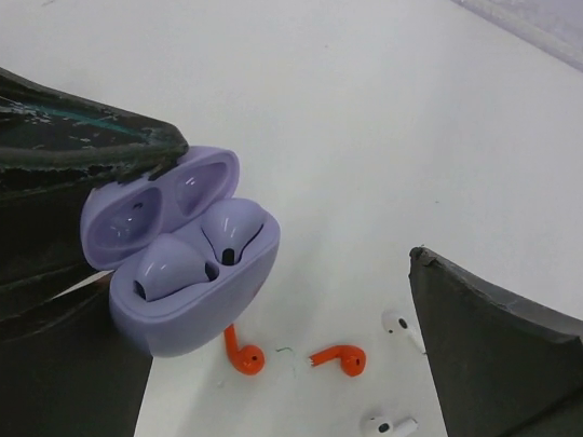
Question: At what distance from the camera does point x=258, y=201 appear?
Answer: 273mm.

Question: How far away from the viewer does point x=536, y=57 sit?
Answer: Somewhere near 415mm.

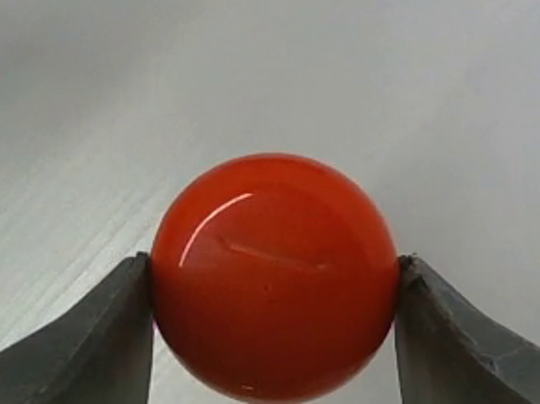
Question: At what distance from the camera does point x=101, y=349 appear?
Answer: 97mm.

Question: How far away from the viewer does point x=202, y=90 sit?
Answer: Somewhere near 233mm.

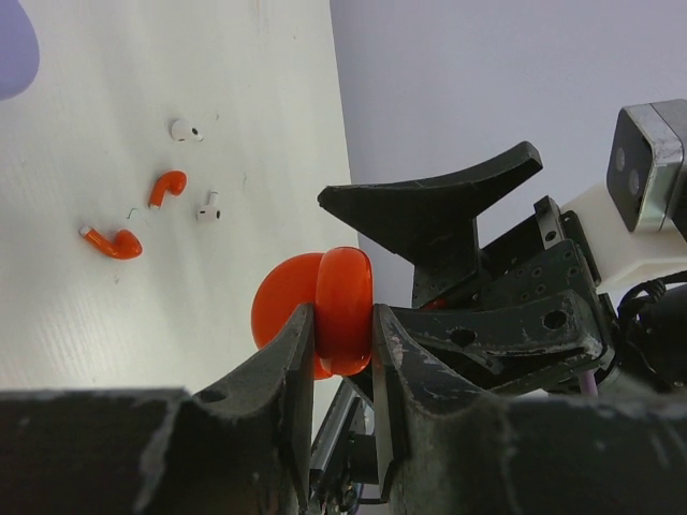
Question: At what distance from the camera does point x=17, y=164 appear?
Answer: 173mm.

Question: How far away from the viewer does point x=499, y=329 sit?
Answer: Somewhere near 153mm.

